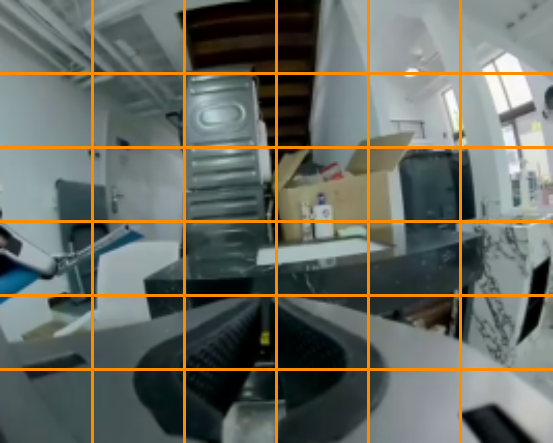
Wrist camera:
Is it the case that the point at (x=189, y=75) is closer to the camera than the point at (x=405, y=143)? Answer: No.
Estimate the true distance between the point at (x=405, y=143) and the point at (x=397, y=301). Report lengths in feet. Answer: 2.7 feet.
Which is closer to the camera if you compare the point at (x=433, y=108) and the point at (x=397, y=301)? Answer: The point at (x=397, y=301).
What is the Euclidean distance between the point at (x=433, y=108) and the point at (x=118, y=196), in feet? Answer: 17.0 feet.
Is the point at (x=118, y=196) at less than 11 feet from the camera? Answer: Yes.
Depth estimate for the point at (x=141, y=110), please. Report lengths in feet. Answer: 8.0 feet.
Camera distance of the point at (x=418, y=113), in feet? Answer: 8.8 feet.
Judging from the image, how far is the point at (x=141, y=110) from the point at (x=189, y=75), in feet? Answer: 7.0 feet.
